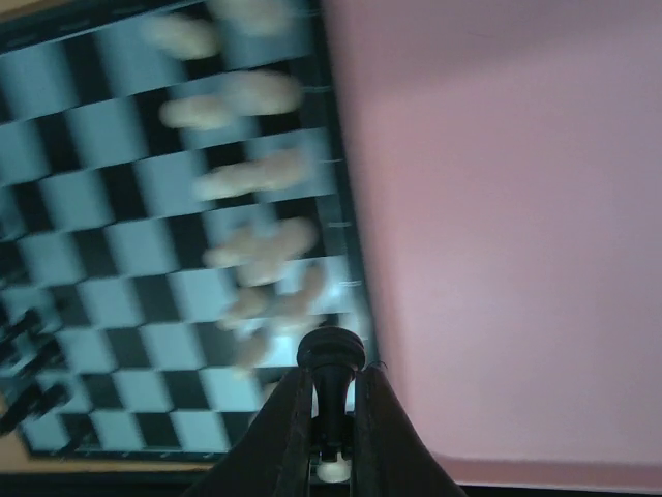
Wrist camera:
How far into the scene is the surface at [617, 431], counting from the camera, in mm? ~222 millimeters.
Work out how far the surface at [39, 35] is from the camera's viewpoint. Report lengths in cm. ~20.3 centimeters.
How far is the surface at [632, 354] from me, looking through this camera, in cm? ~20.8 centimeters.
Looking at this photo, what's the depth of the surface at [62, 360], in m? ~0.267 meters.
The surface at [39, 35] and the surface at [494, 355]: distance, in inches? ~11.5 inches.
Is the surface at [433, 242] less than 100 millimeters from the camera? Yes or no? No.
